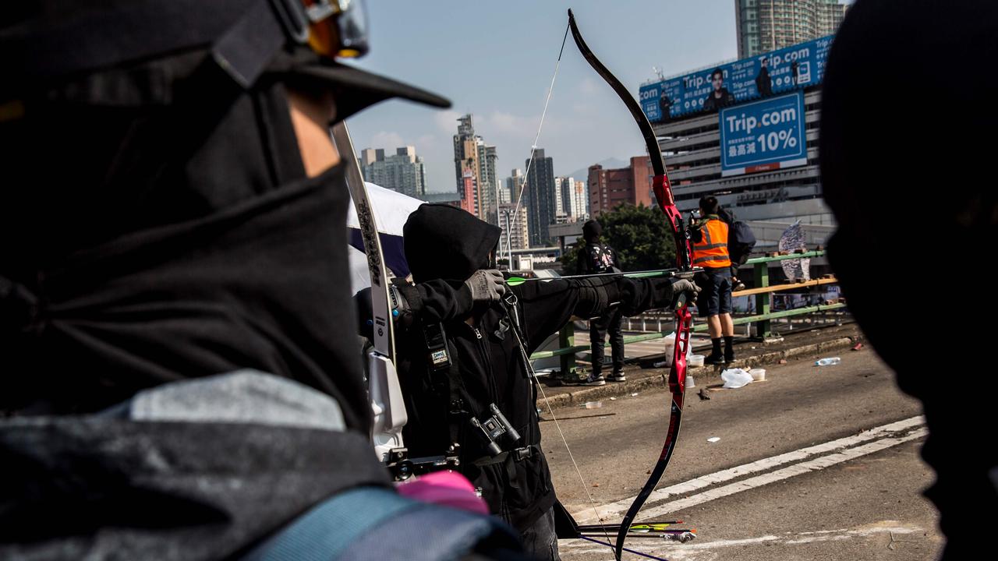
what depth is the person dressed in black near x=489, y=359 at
358.0 cm
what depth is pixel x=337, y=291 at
202.9 cm
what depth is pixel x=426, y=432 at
350.8 cm
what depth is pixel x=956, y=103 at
211.6 cm
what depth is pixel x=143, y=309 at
195.6 cm
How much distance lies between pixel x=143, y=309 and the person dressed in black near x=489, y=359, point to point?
171.7 cm
